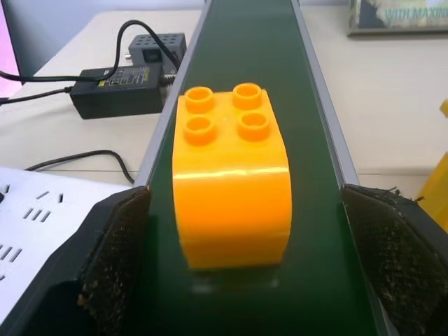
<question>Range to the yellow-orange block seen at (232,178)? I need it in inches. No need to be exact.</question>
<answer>About 3 inches</answer>
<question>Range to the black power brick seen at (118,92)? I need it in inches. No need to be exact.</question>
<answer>About 10 inches</answer>
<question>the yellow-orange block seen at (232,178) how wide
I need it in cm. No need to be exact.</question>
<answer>About 3 centimetres</answer>
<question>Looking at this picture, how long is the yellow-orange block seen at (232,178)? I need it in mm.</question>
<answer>About 59 millimetres</answer>
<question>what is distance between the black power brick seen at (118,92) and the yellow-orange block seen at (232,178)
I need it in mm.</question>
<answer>About 223 millimetres</answer>
